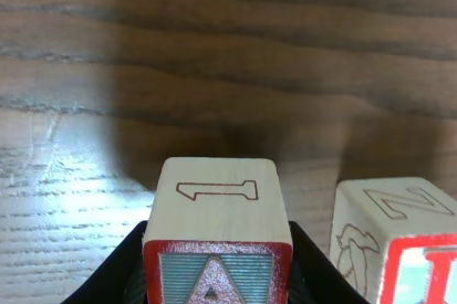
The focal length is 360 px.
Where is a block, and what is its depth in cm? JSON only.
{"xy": [217, 240], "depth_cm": 6.8}
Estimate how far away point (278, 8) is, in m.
0.10
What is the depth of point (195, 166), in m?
0.09
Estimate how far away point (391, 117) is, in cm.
11.1
